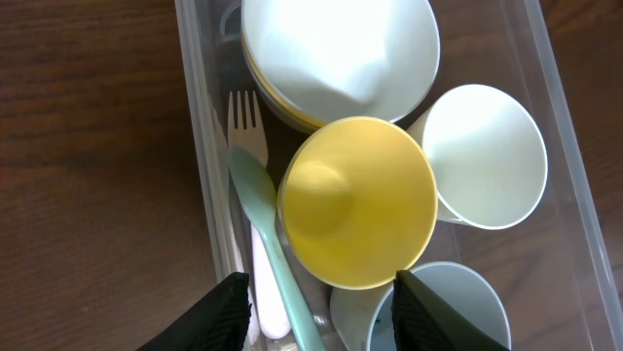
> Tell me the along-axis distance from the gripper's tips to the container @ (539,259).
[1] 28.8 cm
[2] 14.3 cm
[2] 14.3 cm
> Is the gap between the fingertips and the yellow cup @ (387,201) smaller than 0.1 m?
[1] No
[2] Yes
[2] Yes
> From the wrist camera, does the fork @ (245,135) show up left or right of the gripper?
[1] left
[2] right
[1] left
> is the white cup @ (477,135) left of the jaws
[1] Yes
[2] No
[2] No
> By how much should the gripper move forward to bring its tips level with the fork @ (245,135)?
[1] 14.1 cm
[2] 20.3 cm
[1] 14.1 cm
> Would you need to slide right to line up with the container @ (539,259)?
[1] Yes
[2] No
[1] Yes
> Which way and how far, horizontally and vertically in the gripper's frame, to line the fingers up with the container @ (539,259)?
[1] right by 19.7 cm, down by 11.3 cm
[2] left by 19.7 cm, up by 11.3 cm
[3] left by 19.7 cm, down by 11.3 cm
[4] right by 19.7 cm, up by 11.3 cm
[1] right by 19.7 cm, down by 11.3 cm
